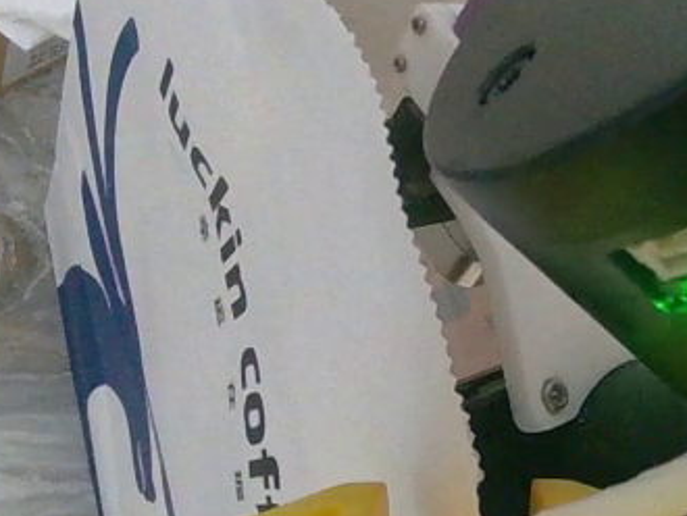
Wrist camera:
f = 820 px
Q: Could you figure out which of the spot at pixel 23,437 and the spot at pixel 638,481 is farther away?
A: spot at pixel 23,437
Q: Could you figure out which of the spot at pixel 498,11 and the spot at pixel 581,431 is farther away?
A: spot at pixel 581,431
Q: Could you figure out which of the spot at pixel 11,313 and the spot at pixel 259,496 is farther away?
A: spot at pixel 11,313
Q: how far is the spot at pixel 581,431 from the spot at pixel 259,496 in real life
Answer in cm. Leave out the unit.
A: 5.8
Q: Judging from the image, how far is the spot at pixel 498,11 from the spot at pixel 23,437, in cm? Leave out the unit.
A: 31.3
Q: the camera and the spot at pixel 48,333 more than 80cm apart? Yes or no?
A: no
